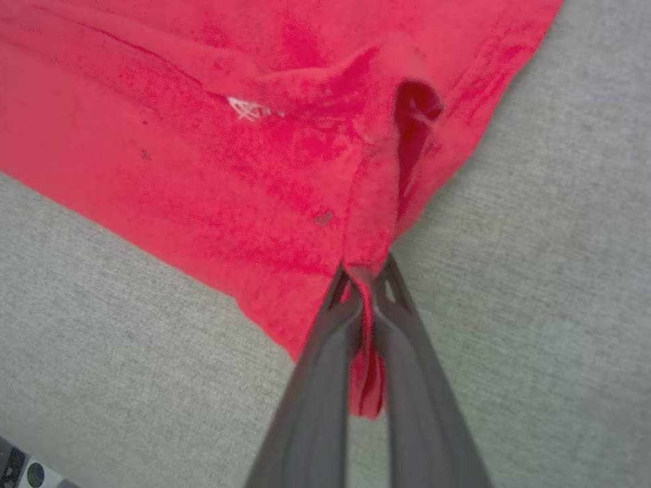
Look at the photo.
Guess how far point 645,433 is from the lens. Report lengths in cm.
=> Roughly 10.2 cm
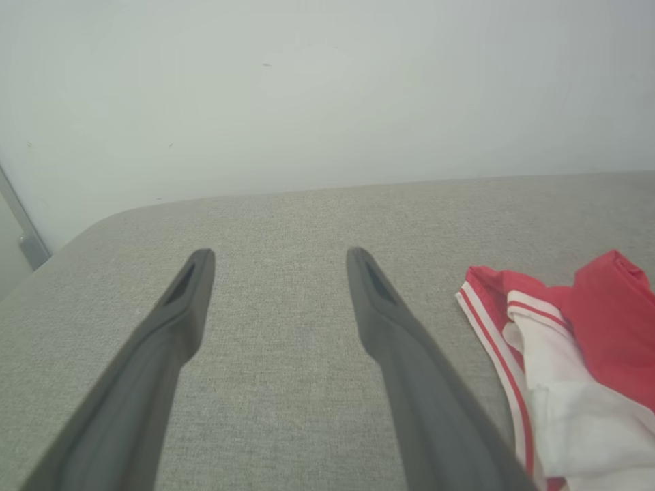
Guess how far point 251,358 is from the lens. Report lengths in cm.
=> Roughly 23.5 cm
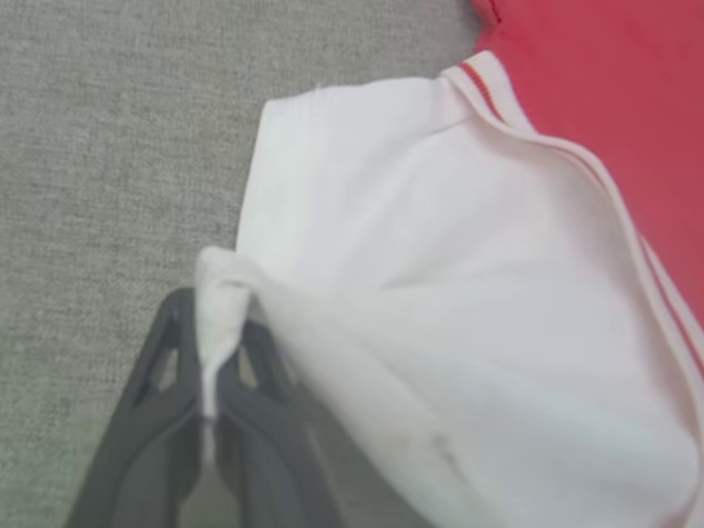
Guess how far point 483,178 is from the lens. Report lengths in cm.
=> Roughly 17.3 cm
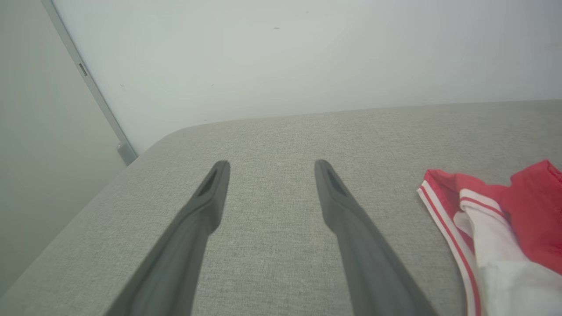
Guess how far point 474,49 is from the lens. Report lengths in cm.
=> Roughly 48.9 cm
